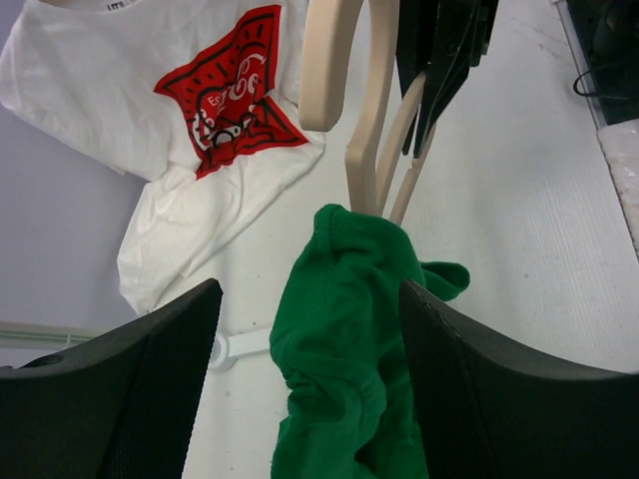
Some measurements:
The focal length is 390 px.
| shallower of point 401,196 and point 425,188 | point 401,196 |
| far object point 291,15 vs point 257,241 | point 257,241 |
| far object point 319,444 vs point 479,143 | point 479,143 |
